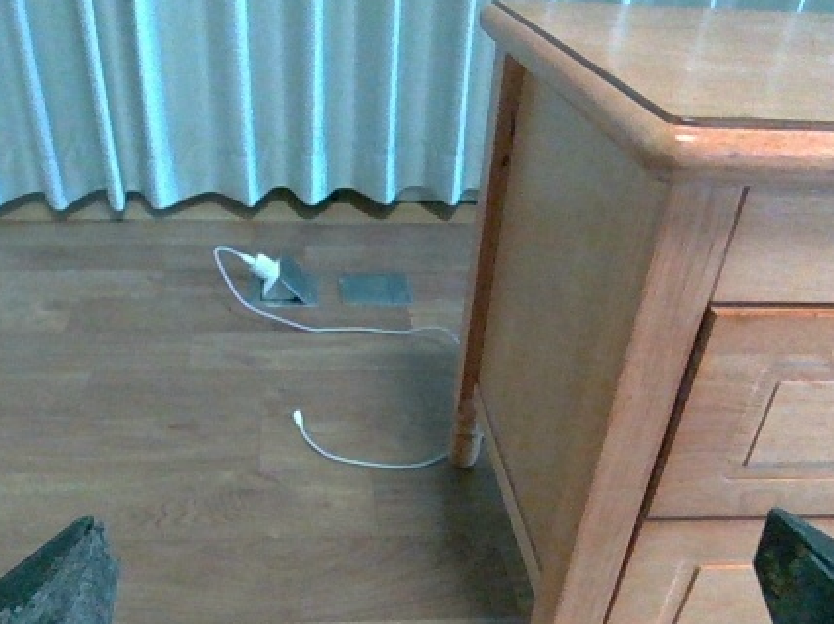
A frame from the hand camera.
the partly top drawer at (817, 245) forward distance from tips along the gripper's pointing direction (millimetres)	295
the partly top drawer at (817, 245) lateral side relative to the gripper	right
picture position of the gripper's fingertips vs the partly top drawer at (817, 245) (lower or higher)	lower
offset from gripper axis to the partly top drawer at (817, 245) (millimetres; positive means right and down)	(225, 60)
